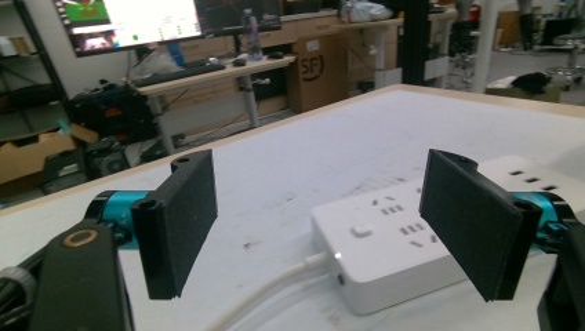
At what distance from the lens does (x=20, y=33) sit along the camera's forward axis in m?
2.299

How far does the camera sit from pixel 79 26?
1.337m

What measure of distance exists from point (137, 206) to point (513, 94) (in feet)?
8.065

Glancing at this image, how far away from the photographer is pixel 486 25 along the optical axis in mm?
2061

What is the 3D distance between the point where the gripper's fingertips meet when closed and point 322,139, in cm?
34.9

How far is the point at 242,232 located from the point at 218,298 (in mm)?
73

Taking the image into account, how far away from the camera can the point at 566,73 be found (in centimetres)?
247.4

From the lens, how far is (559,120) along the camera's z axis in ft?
1.383

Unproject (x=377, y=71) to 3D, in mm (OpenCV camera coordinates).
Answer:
(664, -744, 2352)

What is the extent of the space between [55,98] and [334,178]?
2988mm

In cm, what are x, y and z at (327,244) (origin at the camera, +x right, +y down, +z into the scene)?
(2.4, 5.6, 21.1)

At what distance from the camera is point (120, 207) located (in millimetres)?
78

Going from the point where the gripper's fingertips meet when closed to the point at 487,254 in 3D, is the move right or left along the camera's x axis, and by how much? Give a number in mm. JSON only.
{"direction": "right", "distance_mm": 40}

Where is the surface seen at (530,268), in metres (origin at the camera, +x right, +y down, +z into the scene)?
(0.166, 0.072, 0.207)

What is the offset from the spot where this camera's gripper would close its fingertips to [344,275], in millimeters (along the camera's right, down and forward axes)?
(23, 67, 77)

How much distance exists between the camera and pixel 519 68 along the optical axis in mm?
2756

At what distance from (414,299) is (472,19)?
8.787ft

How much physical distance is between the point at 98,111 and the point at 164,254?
9.239 feet

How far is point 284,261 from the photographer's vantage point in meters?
0.241

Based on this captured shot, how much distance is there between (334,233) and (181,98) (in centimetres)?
248.5

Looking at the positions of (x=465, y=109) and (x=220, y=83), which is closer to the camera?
(x=465, y=109)

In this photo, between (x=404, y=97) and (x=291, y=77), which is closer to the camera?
(x=404, y=97)

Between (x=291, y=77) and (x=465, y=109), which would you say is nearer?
(x=465, y=109)

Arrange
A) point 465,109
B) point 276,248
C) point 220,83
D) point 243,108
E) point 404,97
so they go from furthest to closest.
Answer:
point 220,83 → point 243,108 → point 404,97 → point 465,109 → point 276,248

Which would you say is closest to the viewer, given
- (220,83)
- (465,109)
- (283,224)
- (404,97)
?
(283,224)

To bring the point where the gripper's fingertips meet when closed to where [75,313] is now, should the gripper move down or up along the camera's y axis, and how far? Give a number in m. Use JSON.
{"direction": "down", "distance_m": 0.020}

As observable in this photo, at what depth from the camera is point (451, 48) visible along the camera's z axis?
2.766 metres
